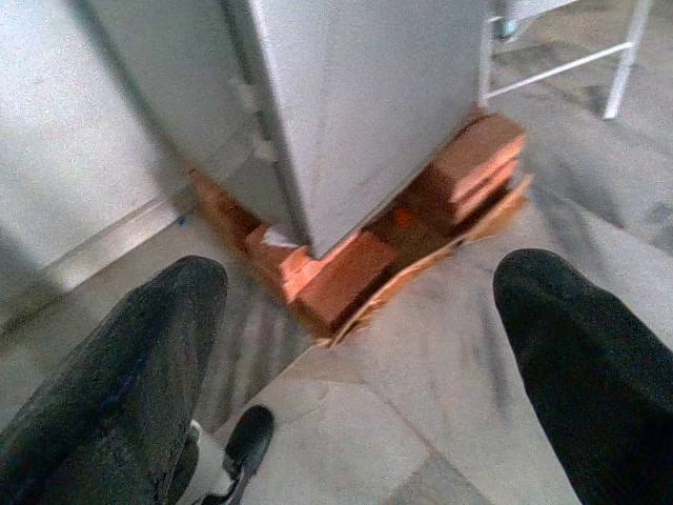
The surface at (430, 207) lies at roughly 35 inches from the camera.
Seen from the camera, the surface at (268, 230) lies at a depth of 29 inches.
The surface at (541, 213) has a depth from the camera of 38 inches.
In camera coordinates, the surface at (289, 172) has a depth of 21 inches.
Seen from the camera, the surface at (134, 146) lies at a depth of 35 inches.
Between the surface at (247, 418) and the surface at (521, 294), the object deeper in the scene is the surface at (247, 418).
